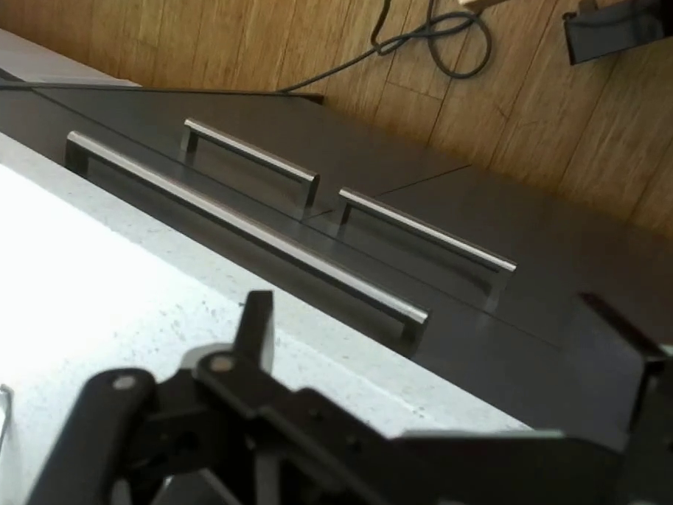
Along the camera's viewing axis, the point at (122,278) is 35.9cm out.
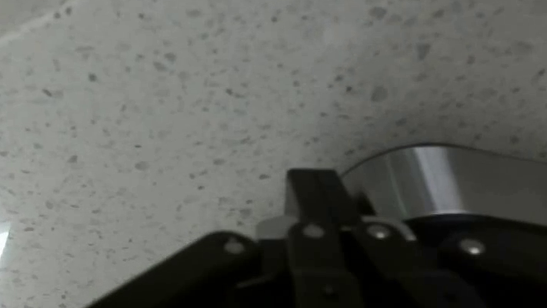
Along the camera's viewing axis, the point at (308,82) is 17.2cm out.
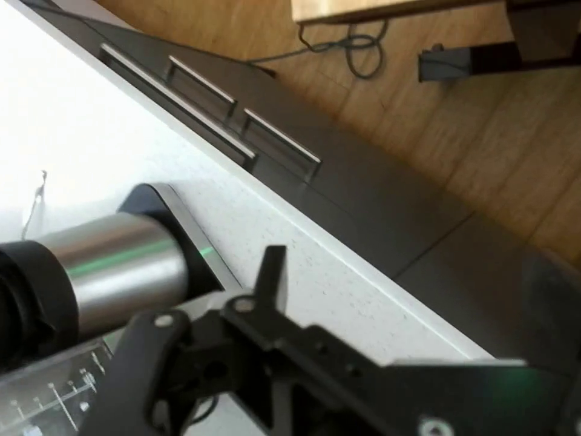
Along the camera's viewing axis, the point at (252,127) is 80.6cm out.
